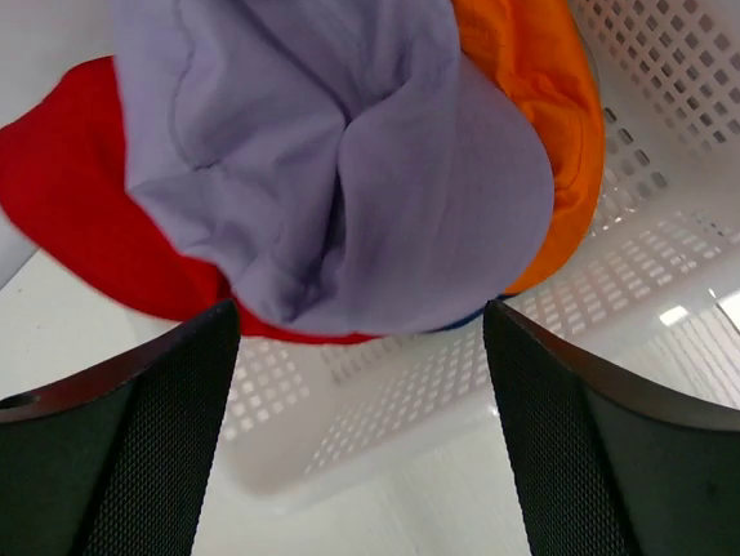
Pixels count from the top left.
Sweeping the red hat seen at (65, 208) farther from the orange hat seen at (529, 92): fingers go on which side of the red hat seen at (65, 208), left or right, in the camera view? Answer in JSON.
Answer: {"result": "right"}
Which image half, left or right, should the arm drop a lid in so it shares a side with the red hat seen at (65, 208)? Answer in JSON.
Answer: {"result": "left"}
Moving a pointer leftward across the image, is the orange hat seen at (529, 92) reached after the lavender hat seen at (322, 156)? Answer in JSON.
Answer: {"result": "no"}
